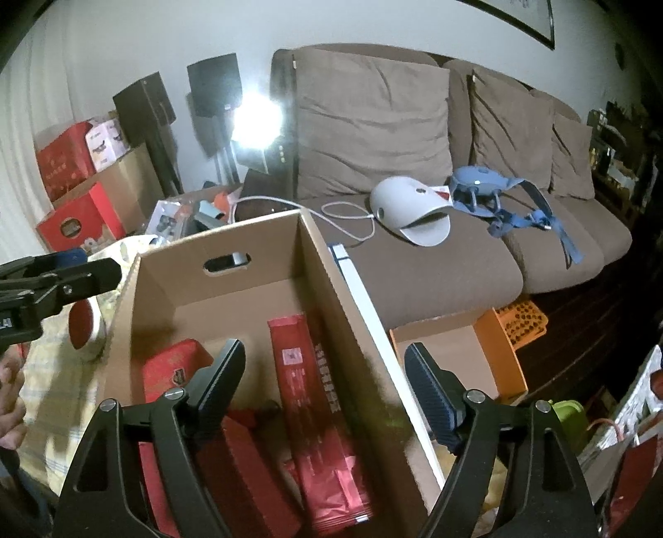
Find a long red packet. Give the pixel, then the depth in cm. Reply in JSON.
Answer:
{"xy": [315, 406], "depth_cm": 22.5}

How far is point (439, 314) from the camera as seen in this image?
50.1 cm

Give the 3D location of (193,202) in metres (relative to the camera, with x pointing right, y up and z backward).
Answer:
(-0.411, 0.227, -0.702)

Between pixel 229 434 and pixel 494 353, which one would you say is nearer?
pixel 229 434

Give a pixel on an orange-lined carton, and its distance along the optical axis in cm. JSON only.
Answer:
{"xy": [477, 356], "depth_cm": 53.8}

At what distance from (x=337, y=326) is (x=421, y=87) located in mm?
854

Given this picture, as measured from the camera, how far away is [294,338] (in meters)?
0.290

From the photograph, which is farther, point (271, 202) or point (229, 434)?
point (271, 202)

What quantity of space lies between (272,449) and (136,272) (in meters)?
0.255

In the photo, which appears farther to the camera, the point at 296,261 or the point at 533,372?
the point at 533,372

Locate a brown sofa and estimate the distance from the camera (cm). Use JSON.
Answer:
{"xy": [435, 273], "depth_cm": 51.3}

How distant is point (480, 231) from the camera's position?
23.99 inches

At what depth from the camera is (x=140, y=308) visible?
0.243 m

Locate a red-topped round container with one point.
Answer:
[83, 327]

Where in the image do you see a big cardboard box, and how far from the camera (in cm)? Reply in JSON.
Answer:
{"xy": [216, 240], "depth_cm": 29.8}

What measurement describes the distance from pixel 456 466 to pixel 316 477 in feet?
0.610

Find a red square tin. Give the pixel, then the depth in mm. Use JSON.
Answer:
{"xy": [174, 368], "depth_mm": 202}

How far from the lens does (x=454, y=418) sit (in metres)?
0.064

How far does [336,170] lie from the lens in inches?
27.36

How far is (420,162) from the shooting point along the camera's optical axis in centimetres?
71.1

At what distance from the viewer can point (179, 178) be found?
2.748 ft

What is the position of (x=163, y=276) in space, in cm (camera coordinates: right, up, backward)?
(-22.2, -0.2, -30.0)

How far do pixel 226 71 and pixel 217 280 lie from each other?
0.762 meters
